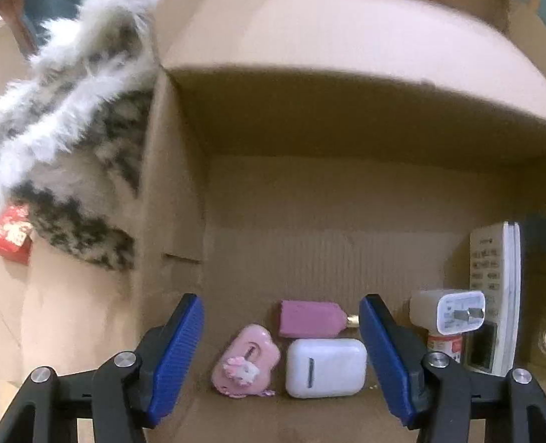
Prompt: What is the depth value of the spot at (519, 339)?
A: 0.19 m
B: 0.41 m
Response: A

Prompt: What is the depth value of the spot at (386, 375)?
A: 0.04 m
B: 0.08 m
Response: B

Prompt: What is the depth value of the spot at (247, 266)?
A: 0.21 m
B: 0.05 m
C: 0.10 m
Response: A

